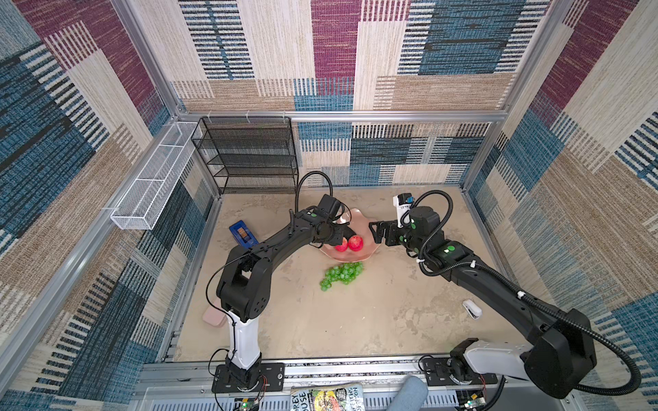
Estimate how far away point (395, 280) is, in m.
0.941
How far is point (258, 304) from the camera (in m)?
0.522
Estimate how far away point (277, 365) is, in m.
0.769
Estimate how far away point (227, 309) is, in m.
0.544
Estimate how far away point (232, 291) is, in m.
0.516
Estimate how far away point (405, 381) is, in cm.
74.0
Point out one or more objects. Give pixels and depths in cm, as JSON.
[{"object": "green grape bunch", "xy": [344, 273], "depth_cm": 90.0}, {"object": "grey padded cylinder", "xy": [412, 394], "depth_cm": 69.6}]
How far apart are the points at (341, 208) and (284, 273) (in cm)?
36.3
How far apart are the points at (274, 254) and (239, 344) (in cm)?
22.9
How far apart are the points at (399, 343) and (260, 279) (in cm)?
54.3
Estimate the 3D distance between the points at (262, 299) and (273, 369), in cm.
37.1
